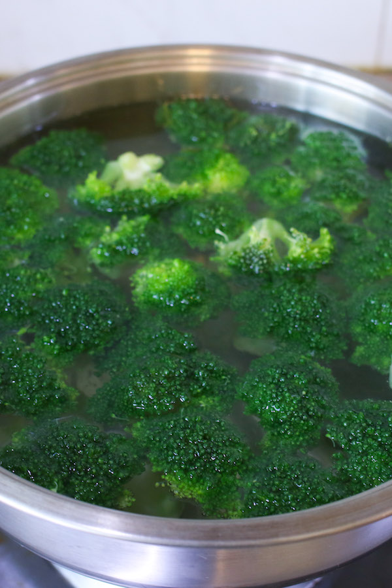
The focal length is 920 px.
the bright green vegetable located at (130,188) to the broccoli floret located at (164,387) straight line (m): 0.126
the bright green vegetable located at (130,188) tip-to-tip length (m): 0.063
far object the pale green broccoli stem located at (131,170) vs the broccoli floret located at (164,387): pale green broccoli stem
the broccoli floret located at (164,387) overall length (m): 0.061
